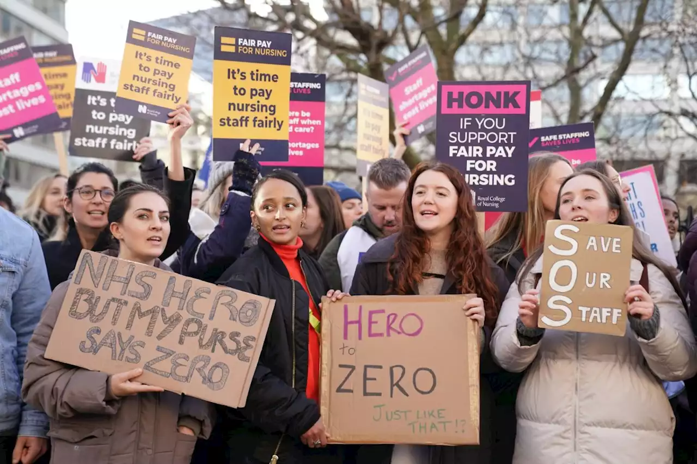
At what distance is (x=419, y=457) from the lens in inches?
142

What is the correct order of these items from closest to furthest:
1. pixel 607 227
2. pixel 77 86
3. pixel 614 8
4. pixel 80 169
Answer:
pixel 607 227, pixel 80 169, pixel 77 86, pixel 614 8

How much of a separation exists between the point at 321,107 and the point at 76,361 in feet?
10.2

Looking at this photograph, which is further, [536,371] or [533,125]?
[533,125]

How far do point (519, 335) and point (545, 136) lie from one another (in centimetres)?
332

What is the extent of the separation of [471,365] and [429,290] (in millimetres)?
447

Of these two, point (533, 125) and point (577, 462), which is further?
point (533, 125)

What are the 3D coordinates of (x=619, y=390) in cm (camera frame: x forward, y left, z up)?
(334, -111, -65)

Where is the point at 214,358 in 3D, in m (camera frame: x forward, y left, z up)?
(3.34, 0.55, -0.52)

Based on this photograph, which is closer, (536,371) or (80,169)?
(536,371)

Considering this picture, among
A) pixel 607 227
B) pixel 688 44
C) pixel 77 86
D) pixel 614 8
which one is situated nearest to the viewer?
pixel 607 227

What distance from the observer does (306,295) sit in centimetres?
364

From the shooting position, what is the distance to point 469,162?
4.78 meters

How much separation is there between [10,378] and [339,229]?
2776 millimetres

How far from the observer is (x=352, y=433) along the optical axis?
136 inches

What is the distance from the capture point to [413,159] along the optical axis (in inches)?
487

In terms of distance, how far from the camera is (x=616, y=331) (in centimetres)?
319

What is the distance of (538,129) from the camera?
646cm

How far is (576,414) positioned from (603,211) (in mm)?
900

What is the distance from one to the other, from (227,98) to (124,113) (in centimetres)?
80

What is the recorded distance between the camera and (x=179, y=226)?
423 centimetres

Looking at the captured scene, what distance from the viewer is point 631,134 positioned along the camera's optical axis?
55.6 feet

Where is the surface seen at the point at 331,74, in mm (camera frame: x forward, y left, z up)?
(14562, 298, 2825)
